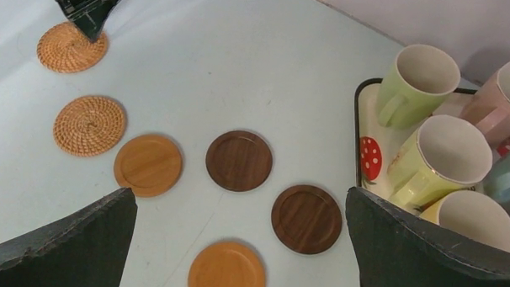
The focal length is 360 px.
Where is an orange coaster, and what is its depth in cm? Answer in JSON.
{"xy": [226, 273], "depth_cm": 42.5}
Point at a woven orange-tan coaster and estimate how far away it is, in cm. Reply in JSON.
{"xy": [90, 123], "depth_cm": 50.8}
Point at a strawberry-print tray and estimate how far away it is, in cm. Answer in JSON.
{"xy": [380, 140], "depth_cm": 51.7}
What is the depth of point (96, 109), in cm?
51.9
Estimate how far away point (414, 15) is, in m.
0.577
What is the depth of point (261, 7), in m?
0.633
